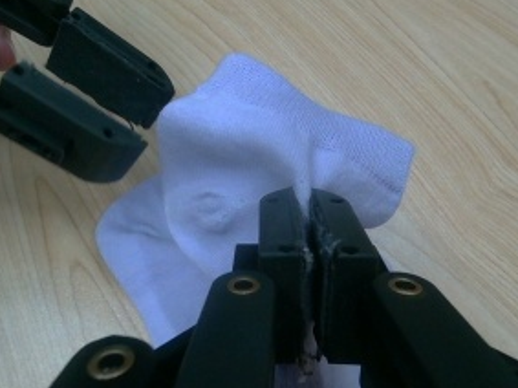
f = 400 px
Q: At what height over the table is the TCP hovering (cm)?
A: ~5.4cm
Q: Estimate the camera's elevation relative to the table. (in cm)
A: ~15.6cm
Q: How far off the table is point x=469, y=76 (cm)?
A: ~0.0cm
